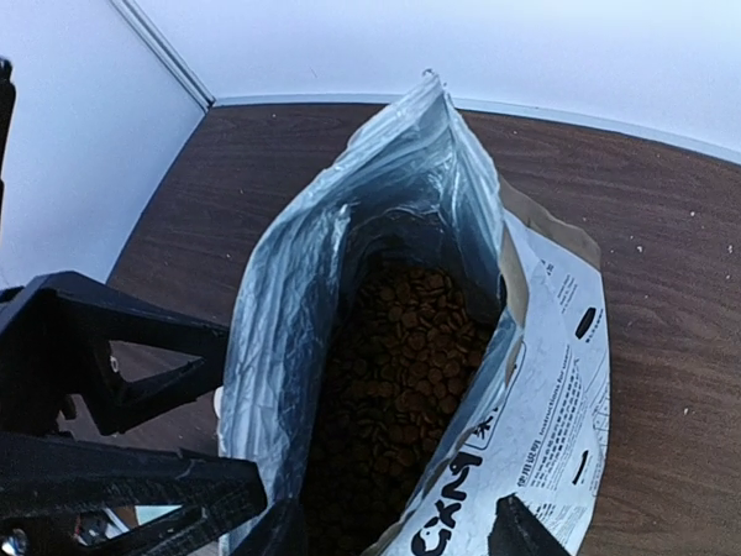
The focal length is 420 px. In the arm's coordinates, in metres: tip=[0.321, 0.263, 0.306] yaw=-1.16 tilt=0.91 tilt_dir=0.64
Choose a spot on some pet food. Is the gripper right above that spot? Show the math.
Pet food: pixel (404, 358)
Where the gripper would land: (489, 491)
Error right in the image ≈ -0.021 m
Error up in the image ≈ 0.069 m
Image right, in the arm's axes = (cos(yaw), sin(yaw)) = (cos(-1.16), sin(-1.16)) = (0.399, -0.917)
Image up, in the arm's axes = (-sin(yaw), cos(yaw)) = (0.917, 0.399)
Move = error right · image right + error up · image up = -0.021 · (0.399, -0.917) + 0.069 · (0.917, 0.399) = (0.055, 0.047) m
Target = tip + move = (0.321, 0.263) + (0.055, 0.047) = (0.376, 0.310) m
Distance to move = √(0.055² + 0.047²) = 0.072 m
Lined up (within 0.02 m)? 0.072 ≥ 0.02, so no
